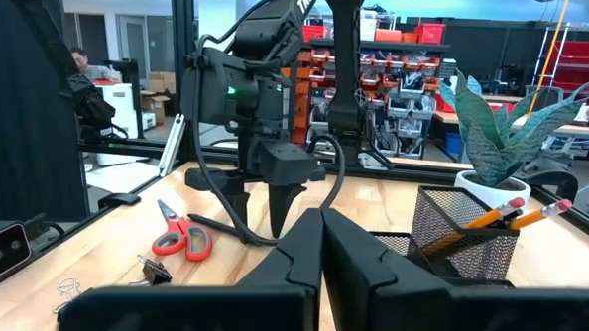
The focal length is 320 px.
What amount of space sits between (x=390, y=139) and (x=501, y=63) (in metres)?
2.168

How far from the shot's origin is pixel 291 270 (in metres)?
0.064

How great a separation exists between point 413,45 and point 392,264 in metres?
2.120

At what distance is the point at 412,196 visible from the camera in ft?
1.961

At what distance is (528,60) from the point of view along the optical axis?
342.3 centimetres

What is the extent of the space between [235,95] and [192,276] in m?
0.203

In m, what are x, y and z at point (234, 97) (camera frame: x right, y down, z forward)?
(-0.063, -0.071, 0.337)

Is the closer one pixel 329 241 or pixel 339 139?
pixel 329 241

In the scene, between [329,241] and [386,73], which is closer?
[329,241]

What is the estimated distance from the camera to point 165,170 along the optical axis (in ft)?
2.106

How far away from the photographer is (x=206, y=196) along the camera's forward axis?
55.2cm

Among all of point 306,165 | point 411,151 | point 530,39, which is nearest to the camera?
point 306,165

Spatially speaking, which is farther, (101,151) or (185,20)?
(101,151)

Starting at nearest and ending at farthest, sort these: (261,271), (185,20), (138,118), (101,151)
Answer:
(261,271), (185,20), (101,151), (138,118)

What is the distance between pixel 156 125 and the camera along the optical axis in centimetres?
353.4

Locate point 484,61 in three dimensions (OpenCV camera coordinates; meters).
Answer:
(2.043, -1.115, 3.459)

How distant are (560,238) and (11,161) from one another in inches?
97.51

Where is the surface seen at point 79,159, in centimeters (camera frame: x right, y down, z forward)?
(-125.5, -3.8, 184.3)

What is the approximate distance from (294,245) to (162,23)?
4310mm

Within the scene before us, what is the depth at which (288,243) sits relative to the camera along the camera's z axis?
7.6 centimetres

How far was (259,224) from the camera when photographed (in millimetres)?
471

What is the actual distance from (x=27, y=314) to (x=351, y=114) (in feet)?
1.825

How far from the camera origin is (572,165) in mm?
3385
